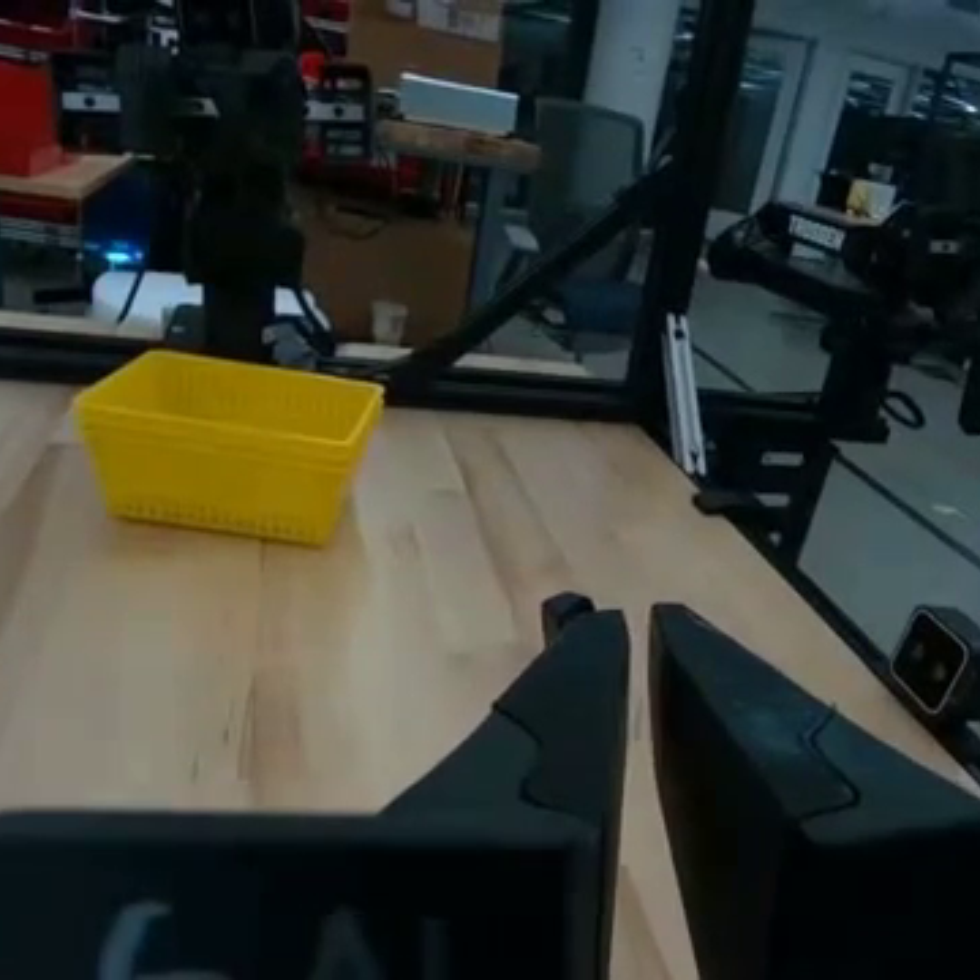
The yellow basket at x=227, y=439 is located 42.3 centimeters from the end effector's fingertips.
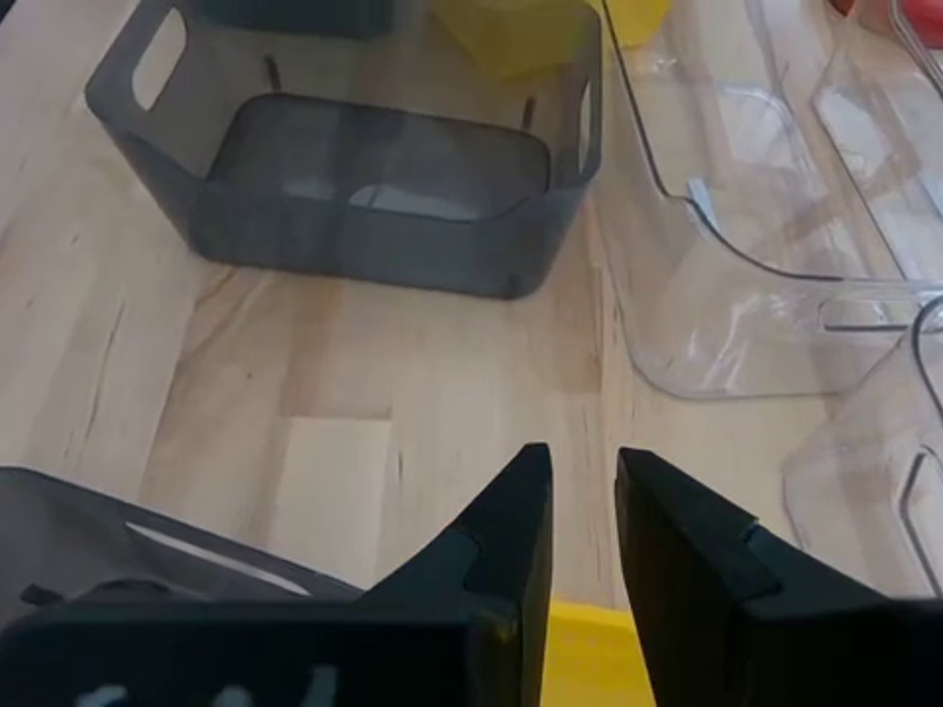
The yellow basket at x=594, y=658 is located 12.2 centimeters from the end effector's fingertips.
